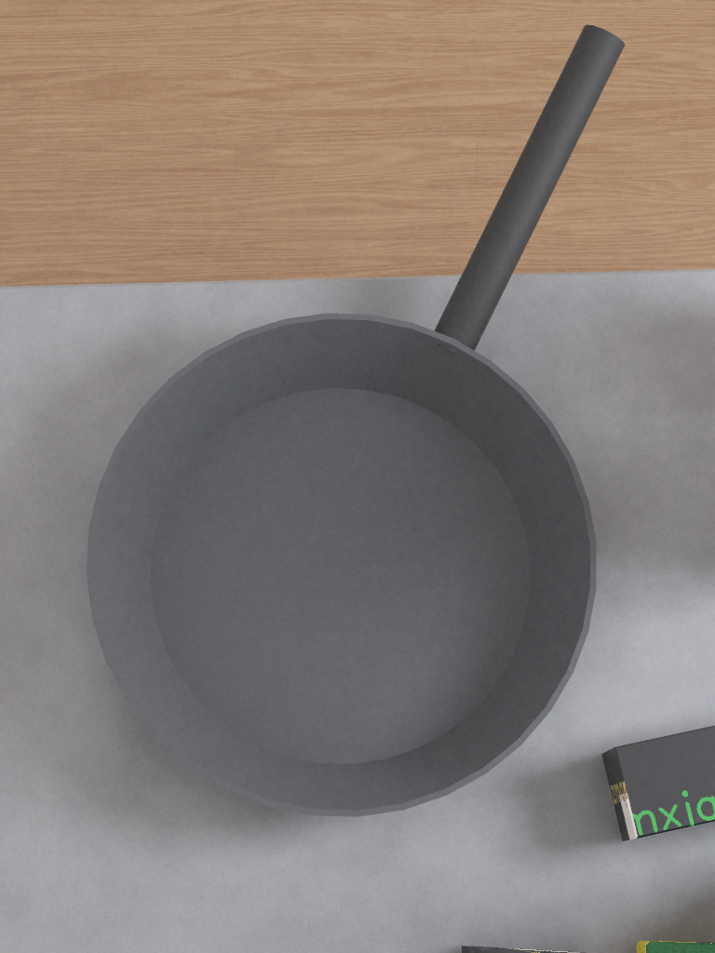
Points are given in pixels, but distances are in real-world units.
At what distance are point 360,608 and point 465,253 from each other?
1.078m

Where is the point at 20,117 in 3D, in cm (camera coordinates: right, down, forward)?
(-33.4, -35.6, 206.7)

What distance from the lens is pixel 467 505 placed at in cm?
102.8

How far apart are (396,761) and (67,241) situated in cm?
114.9

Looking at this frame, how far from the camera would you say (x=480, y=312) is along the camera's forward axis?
1004 millimetres

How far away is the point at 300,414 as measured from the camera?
1035 millimetres

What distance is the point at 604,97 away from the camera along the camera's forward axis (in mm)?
2089

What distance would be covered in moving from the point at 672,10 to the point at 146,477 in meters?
1.271

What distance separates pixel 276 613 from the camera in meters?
1.014

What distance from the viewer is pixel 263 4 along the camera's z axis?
82.64 inches

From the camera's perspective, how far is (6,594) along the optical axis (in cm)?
101.7

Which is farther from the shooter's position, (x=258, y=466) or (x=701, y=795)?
(x=258, y=466)

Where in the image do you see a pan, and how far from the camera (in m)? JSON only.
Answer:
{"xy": [355, 538], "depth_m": 1.023}

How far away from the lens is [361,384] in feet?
3.399

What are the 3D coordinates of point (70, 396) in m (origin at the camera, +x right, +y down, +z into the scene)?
(-0.143, -0.040, 1.038)

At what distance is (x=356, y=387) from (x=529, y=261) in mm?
1041
